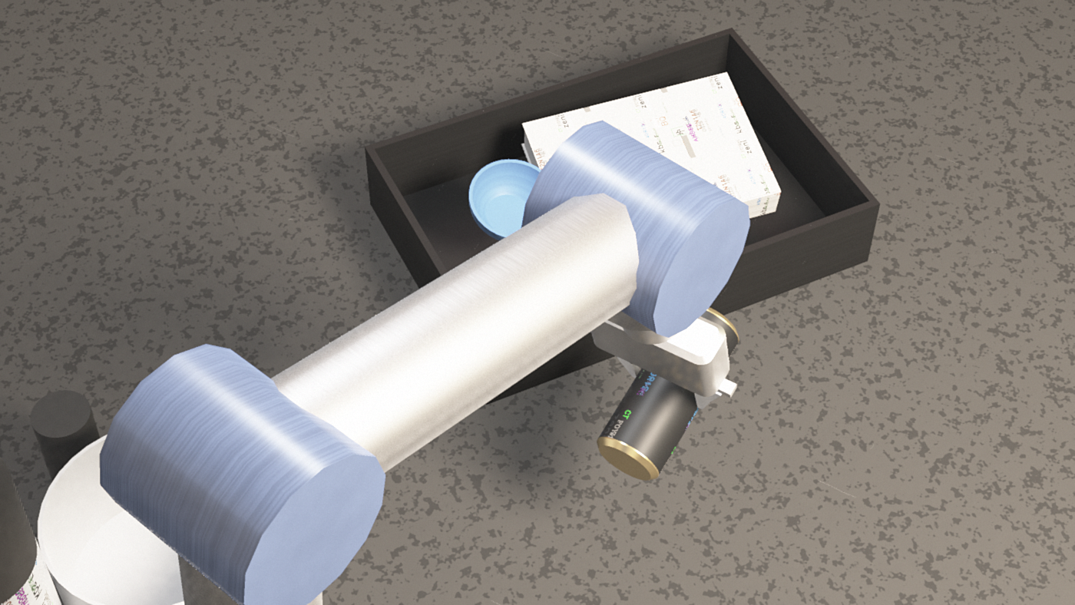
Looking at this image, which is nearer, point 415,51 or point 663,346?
point 663,346

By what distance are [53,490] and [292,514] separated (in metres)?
0.521

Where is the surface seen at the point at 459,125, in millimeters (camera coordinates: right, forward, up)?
(-71, 1603, 162)

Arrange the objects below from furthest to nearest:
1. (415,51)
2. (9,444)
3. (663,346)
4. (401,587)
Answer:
(415,51) > (9,444) > (401,587) > (663,346)

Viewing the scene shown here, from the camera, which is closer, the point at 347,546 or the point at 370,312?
the point at 347,546

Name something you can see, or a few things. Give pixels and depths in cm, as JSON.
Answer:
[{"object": "bowl", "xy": [501, 196], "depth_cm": 156.2}]

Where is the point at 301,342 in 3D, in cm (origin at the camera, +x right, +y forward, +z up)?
(-20.5, 152.5, -3.5)

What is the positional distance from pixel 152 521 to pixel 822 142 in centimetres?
86.9

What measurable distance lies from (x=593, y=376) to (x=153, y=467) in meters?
0.673

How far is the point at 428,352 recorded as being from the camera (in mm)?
953

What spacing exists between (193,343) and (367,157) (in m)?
0.228

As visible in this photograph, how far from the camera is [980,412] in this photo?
4.850 ft

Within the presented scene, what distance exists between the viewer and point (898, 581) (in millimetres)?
1370

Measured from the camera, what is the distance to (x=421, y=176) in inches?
64.12

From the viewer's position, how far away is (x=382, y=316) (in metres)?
0.972

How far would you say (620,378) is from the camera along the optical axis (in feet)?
4.924

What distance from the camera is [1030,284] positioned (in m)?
1.572

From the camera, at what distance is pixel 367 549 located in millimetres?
1388
